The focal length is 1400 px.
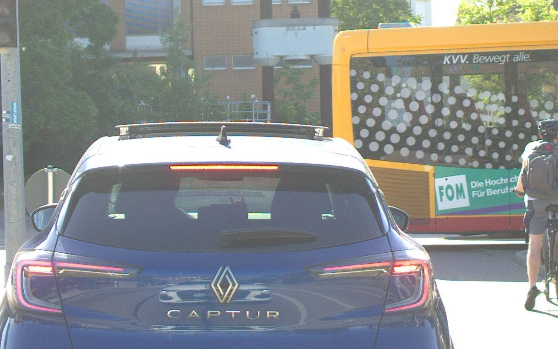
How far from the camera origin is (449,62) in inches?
764

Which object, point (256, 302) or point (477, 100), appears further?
point (477, 100)

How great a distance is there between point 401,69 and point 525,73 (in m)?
1.97

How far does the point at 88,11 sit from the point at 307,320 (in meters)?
50.8

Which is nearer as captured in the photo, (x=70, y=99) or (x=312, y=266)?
(x=312, y=266)

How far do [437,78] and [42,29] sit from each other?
33.6 meters

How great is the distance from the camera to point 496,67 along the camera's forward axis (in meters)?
19.2

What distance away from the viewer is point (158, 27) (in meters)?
79.5

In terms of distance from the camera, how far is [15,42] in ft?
175

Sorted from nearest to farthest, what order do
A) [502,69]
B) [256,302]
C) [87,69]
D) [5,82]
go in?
[256,302] → [502,69] → [5,82] → [87,69]

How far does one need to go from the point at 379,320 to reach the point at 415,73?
1725 centimetres

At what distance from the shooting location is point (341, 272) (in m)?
4.94

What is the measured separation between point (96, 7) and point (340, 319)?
55.2 meters

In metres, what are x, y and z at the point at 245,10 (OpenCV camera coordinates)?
(-1.88, -9.22, 79.42)

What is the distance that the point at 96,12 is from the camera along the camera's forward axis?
59.0 metres

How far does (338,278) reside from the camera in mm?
4893

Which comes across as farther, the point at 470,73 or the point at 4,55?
the point at 4,55

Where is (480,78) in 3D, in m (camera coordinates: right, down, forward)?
(3.14, -1.49, 21.96)

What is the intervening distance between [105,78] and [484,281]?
1888 inches

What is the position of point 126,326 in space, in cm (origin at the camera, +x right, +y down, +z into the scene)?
(-53, 53, 488)

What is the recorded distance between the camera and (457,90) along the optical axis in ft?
63.5

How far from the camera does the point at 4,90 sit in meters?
51.7

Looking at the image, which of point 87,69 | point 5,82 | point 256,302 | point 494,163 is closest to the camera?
point 256,302
